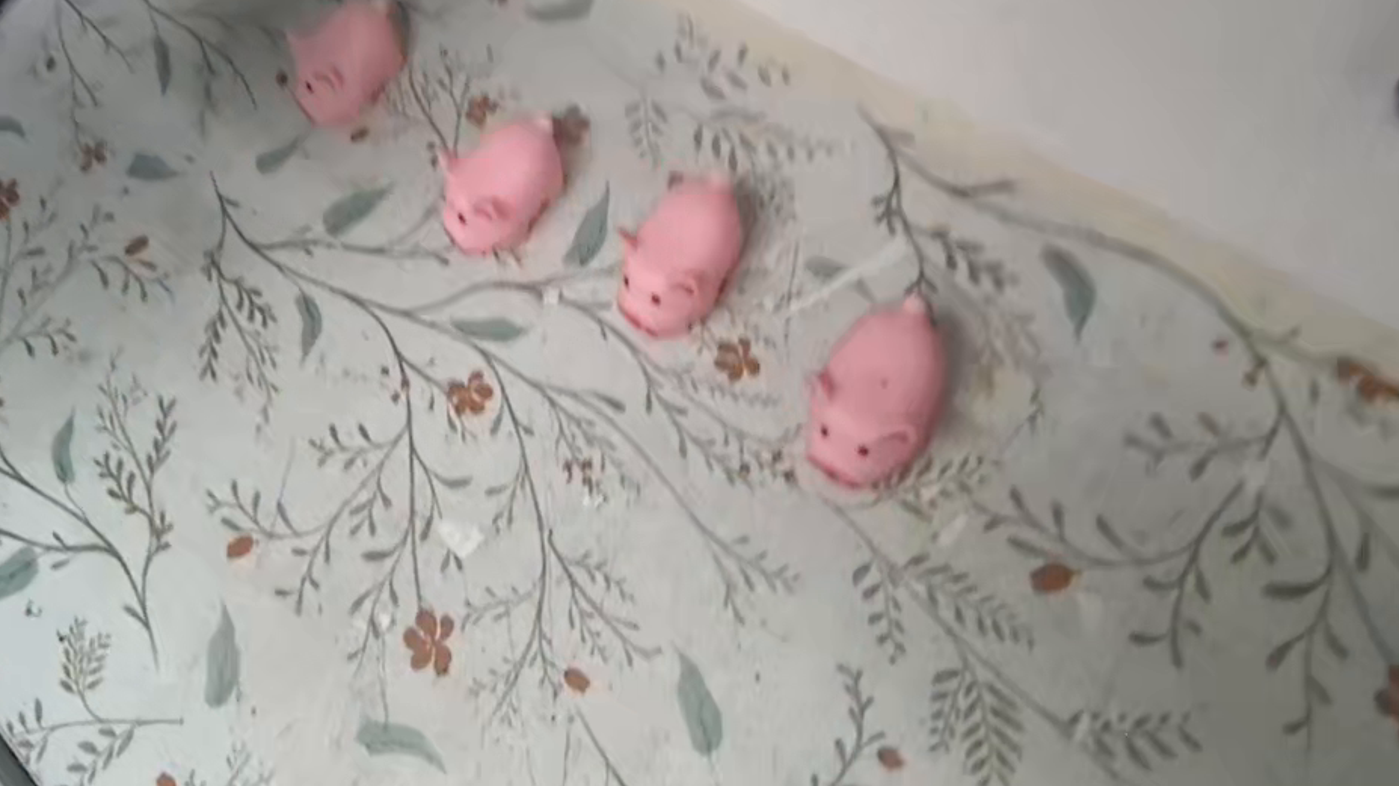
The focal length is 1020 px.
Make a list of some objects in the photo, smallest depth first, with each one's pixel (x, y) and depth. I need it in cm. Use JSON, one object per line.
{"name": "pink pig figurine", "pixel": [877, 400], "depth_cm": 26.8}
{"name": "pink pig figurine", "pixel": [678, 264], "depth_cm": 30.0}
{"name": "pink pig figurine", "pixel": [495, 192], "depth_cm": 33.1}

